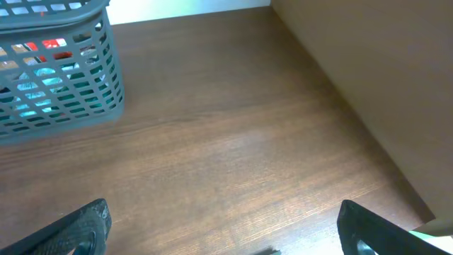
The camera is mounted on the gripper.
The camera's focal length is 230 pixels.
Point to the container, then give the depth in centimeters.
<57, 100>, 40.7 cm

